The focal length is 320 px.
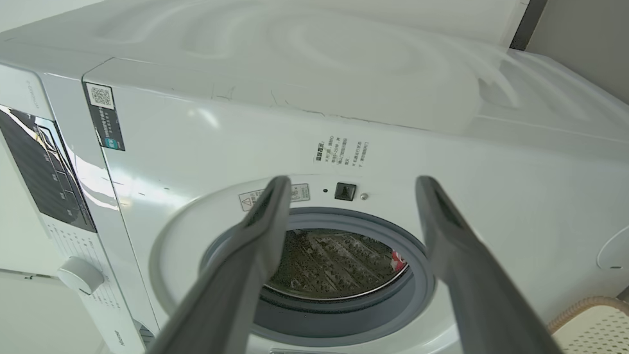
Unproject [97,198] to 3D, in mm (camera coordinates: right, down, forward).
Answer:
(-237, 23, 369)

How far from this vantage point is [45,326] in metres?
1.265

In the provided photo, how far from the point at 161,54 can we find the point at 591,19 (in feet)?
2.539

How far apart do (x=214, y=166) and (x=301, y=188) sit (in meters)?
0.095

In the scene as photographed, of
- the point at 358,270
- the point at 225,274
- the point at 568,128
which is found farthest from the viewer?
the point at 358,270

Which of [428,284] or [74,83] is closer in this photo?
[74,83]

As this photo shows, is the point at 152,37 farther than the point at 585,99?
No

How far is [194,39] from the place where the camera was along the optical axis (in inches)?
14.99

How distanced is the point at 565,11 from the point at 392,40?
45.1 centimetres

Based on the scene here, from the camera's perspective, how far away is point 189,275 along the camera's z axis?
1.522 ft

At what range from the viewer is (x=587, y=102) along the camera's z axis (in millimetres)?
438

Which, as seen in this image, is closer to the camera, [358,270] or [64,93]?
[64,93]

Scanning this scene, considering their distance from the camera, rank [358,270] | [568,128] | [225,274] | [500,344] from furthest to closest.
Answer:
[358,270] > [568,128] > [225,274] > [500,344]

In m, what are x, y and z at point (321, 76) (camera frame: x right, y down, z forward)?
(0.008, -0.113, 0.353)

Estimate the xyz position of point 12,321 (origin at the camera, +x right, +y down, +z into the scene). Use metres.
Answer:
(-1.134, 0.543, 1.264)

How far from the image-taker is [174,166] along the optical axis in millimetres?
328

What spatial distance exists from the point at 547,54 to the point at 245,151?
77.6 cm

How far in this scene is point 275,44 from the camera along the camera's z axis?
1.384 feet

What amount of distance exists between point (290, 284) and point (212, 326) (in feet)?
2.090

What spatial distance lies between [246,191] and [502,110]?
313 mm

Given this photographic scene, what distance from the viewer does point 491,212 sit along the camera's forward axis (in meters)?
0.336

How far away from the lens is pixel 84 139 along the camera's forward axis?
319mm

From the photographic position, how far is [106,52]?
320mm
